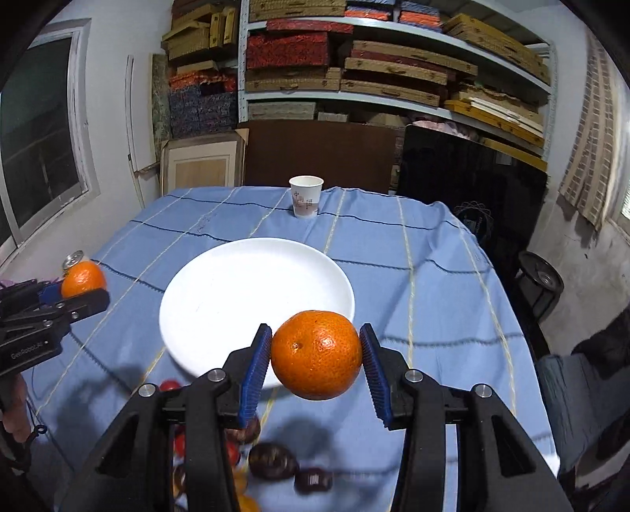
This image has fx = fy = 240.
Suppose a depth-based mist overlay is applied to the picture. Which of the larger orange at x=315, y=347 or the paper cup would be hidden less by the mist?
The larger orange.
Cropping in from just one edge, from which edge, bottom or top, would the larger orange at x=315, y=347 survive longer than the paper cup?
Top.
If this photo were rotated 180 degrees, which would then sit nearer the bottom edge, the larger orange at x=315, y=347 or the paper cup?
The paper cup.
